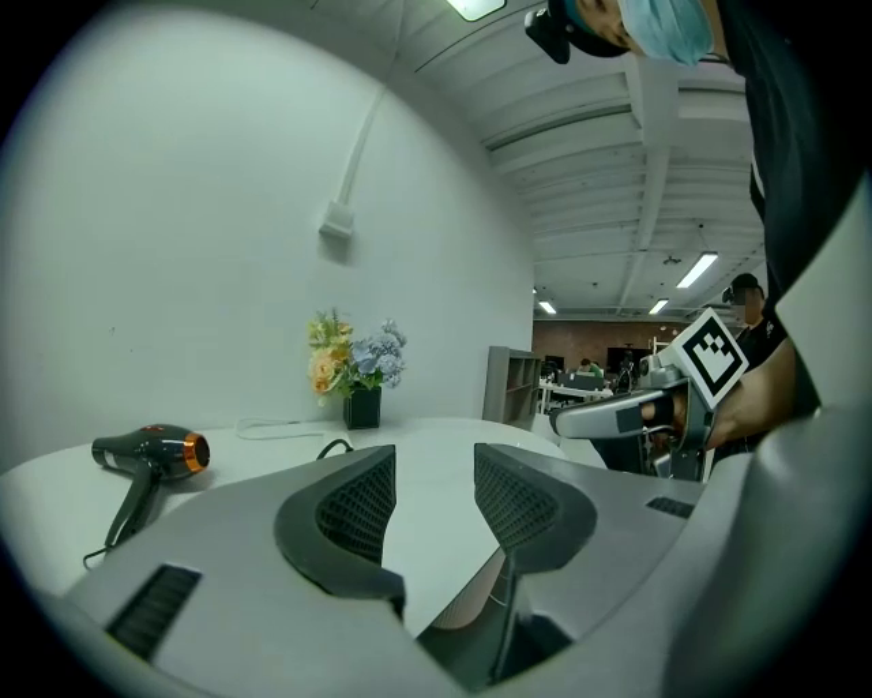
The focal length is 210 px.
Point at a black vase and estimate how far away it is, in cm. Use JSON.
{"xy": [361, 411], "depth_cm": 53.8}
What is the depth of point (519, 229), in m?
1.793
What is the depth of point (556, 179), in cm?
152.6
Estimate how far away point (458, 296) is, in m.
1.040
